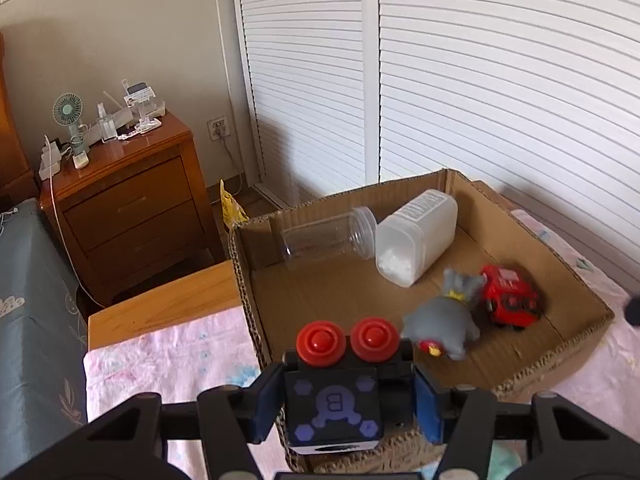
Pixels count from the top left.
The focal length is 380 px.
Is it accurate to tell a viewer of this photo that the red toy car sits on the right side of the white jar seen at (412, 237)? yes
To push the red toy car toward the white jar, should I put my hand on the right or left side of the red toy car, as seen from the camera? right
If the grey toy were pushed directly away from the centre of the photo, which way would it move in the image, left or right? right
